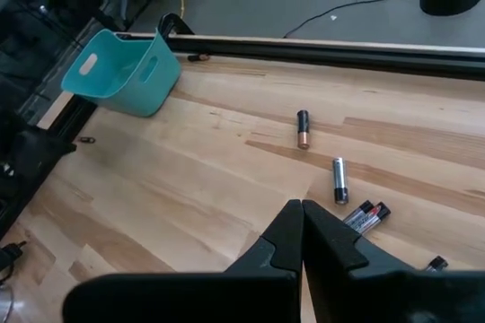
(1) If the hand keeps moving straight where it points, how far until the fingertips are level with the small dark battery near x=302, y=115? No need to be exact.
Solution: 26 centimetres
(2) Verify: TCP axis passes within 1 centimetre of the small dark battery near x=302, y=115. Answer yes or no.
Solution: No
